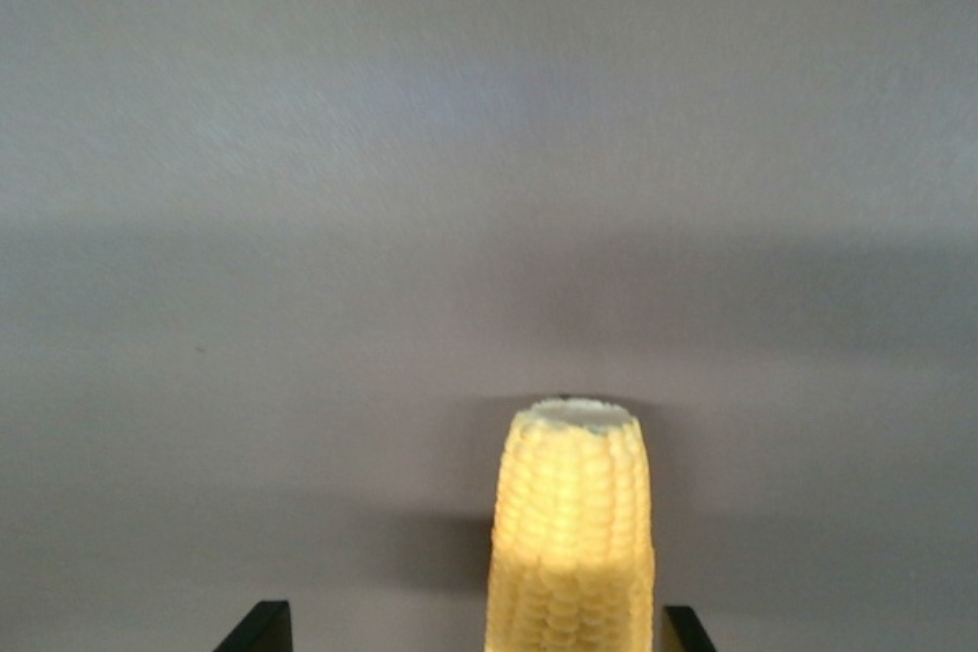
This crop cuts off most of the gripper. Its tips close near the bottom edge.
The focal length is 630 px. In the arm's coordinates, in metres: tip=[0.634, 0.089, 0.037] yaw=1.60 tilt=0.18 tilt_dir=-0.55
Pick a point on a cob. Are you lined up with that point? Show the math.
Cob: at (571, 568)
Going straight down, the gripper lands at: (484, 608)
Error right in the picture ≈ 0.023 m
Error up in the picture ≈ 0.018 m
Picture right, in the arm's axes = (cos(yaw), sin(yaw)) = (cos(1.60), sin(1.60)) = (-0.029, 1.000)
Picture up, in the arm's axes = (-sin(yaw), cos(yaw)) = (-1.000, -0.029)
Move = error right · picture right + error up · picture up = 0.023 · (-0.029, 1.000) + 0.018 · (-1.000, -0.029) = (-0.019, 0.022) m
New position = tip + move = (0.634, 0.089) + (-0.019, 0.022) = (0.615, 0.111) m
Length of the move = √((-0.019)² + 0.022²) = 0.029 m
Lined up (within 0.02 m)? 0.029 ≥ 0.02, so no
